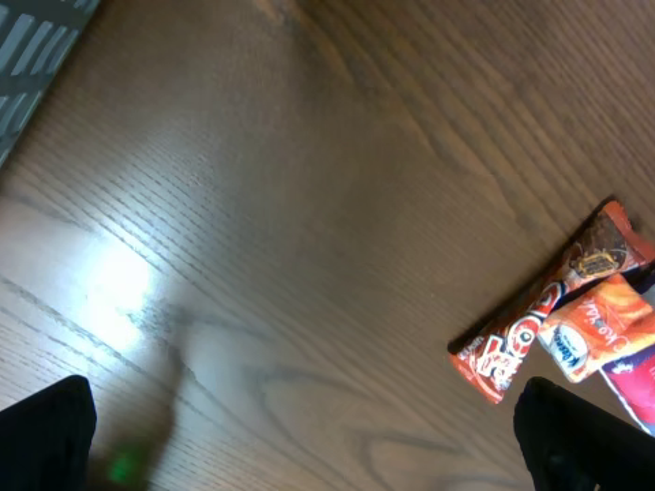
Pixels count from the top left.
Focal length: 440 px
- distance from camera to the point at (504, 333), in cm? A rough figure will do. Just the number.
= 34
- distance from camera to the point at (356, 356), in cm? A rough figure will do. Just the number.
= 36
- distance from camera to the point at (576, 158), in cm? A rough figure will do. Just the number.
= 34
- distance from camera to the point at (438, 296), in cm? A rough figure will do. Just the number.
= 35
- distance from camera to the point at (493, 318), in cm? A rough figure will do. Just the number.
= 37
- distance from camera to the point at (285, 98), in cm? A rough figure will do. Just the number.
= 29
